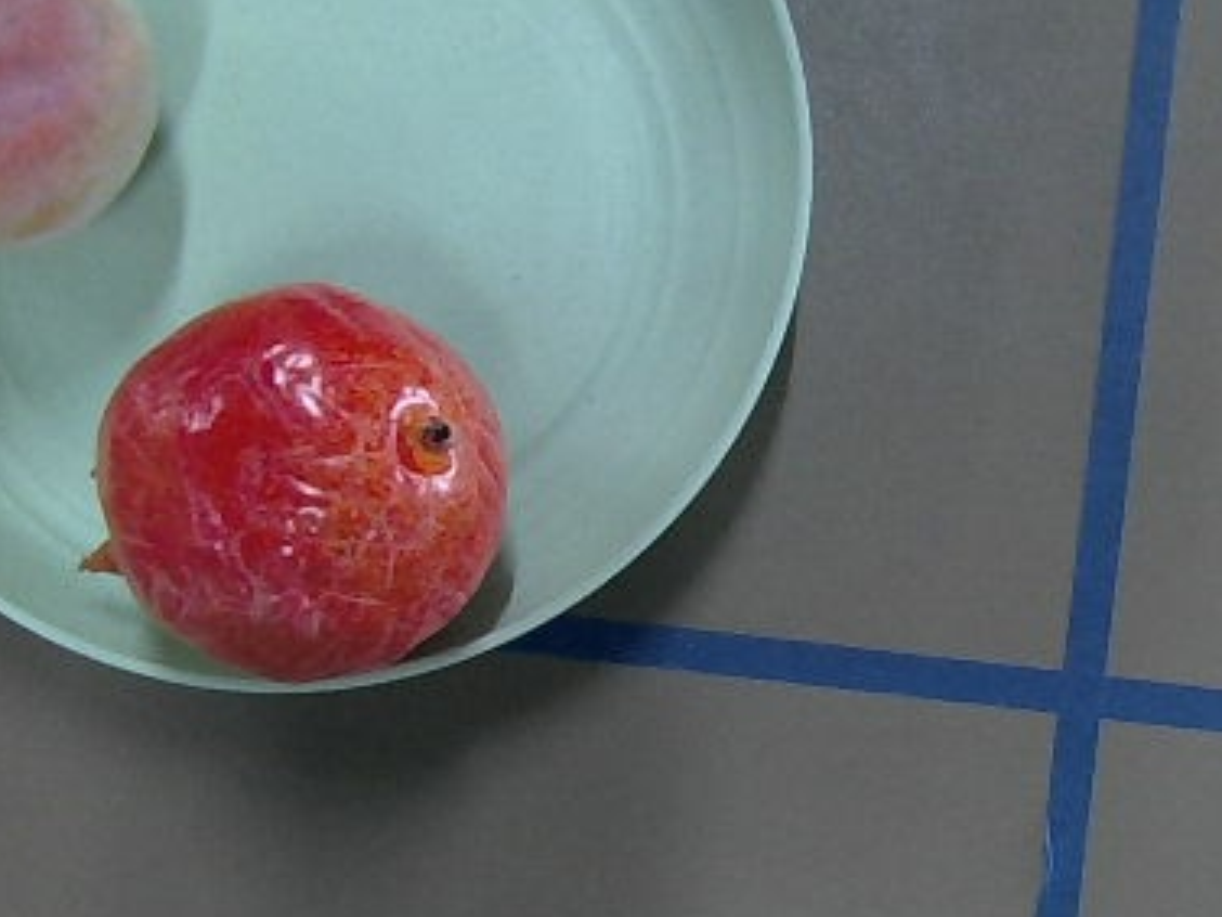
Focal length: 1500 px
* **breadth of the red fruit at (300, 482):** 7.8 centimeters
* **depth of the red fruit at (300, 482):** 28.1 centimeters
